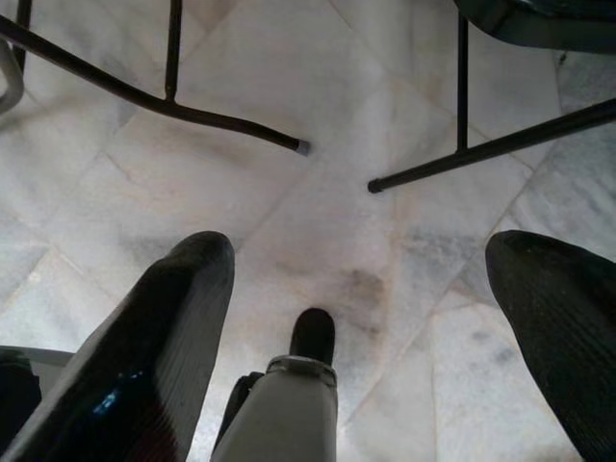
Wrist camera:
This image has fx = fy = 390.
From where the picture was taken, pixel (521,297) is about 84 mm away.
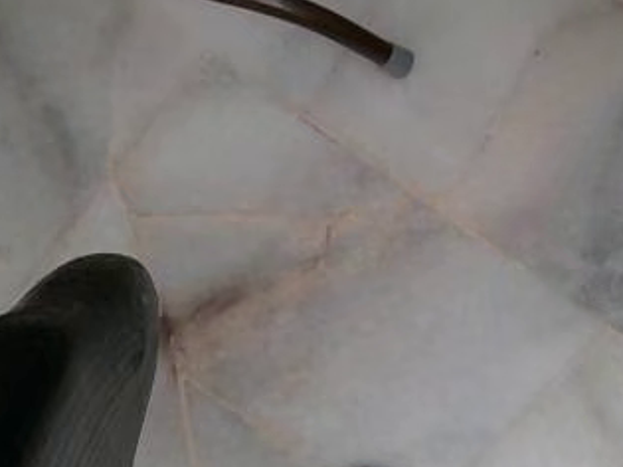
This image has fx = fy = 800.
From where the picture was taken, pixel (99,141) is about 729 mm away.
